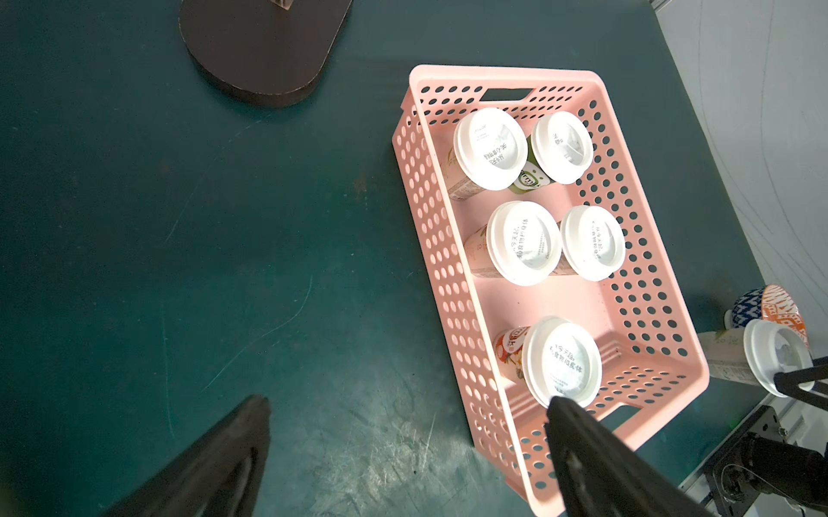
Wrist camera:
Which of these is nearer to the robot's fingertips: the yogurt cup near [513, 248] or the lid near [562, 142]? -> The yogurt cup.
